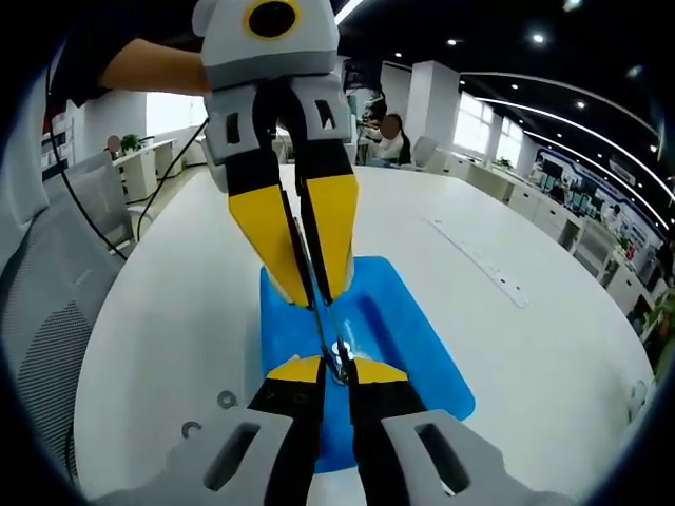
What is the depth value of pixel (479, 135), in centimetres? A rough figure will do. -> 413 cm
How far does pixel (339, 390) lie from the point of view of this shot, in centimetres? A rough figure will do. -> 15 cm
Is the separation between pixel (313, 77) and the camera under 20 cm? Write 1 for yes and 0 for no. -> 1
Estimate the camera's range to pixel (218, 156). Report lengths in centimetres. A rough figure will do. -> 8 cm
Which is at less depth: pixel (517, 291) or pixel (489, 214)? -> pixel (517, 291)
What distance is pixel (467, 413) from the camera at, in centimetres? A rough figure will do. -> 9 cm
